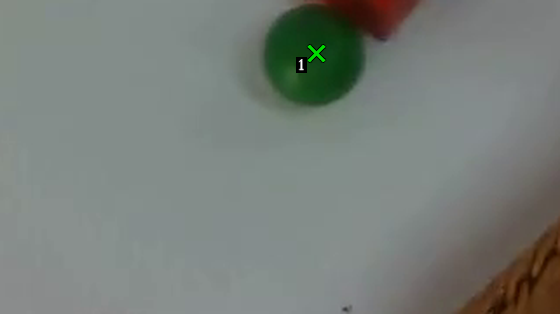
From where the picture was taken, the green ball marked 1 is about 0.45 m away.
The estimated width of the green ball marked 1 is 0.04 m.
